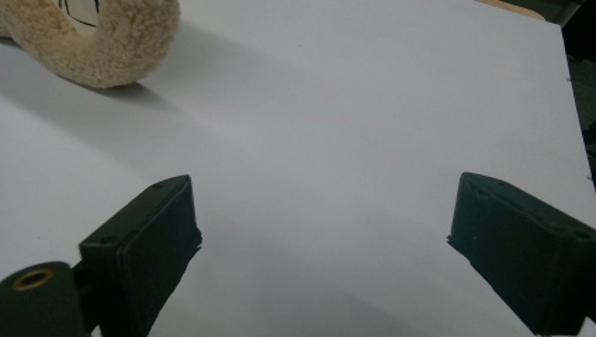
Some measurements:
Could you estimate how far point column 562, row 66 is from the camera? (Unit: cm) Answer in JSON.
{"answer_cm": 29.5}
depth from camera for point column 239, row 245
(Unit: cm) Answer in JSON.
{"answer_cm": 13.6}
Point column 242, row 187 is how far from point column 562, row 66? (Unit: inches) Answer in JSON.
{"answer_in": 13.2}
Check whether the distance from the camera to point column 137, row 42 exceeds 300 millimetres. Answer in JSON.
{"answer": false}
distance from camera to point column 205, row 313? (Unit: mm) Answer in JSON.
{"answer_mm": 116}
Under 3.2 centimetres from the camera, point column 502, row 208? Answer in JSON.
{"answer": false}
